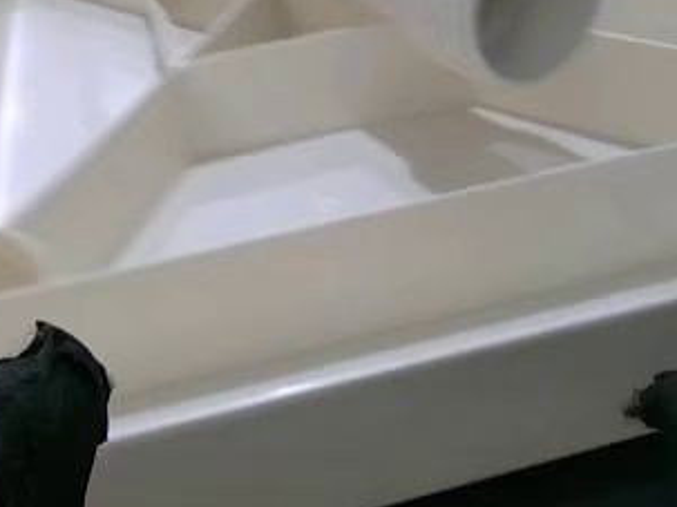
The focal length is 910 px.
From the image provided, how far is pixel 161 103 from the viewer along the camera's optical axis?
0.250 m

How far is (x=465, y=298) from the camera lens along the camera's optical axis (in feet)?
0.558

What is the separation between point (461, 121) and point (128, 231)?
0.097 m

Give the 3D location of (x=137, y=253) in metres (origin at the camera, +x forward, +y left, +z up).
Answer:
(0.212, 0.047, 0.000)

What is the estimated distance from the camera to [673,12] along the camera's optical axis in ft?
0.865

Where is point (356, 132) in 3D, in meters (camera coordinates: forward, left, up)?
(0.255, -0.005, 0.034)

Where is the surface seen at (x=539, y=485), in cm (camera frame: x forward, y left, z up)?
(16.2, -3.6, -4.2)

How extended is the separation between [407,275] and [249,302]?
2.9 centimetres

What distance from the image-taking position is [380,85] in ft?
0.835

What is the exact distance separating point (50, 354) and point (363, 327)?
0.081 metres

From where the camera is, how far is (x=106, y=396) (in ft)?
0.343

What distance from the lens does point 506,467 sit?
150mm

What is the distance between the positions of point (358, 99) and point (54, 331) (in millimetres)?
165

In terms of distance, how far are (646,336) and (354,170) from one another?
4.52 inches

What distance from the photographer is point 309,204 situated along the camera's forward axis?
0.737 ft

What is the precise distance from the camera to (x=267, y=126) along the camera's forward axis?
0.823 ft

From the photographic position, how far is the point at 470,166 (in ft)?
0.758

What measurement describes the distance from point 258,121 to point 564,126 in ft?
0.272
